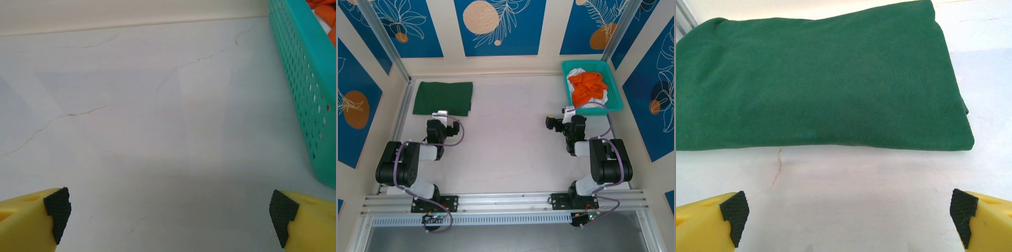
**Estimate how far from the lens the desk near x=157, y=131 is. Tell me briefly.**
It's roughly 8.6 in from the lens.

**Estimate how far from the lens the basket near x=304, y=79 is. Tell me briefly.**
It's roughly 6.5 in from the lens.

**Estimate how far from the lens the spot at x=268, y=198 is. Tell me briefly.**
It's roughly 6.3 in from the lens.

**Estimate how far from the lens the spot at x=334, y=147 is. Tell me briefly.**
It's roughly 4.9 in from the lens.

**Estimate how far from the lens the spot at x=264, y=174 is. Tell me briefly.**
It's roughly 6.8 in from the lens.

**Estimate how far from the lens the spot at x=226, y=195 is. Tell me briefly.**
It's roughly 6.5 in from the lens.

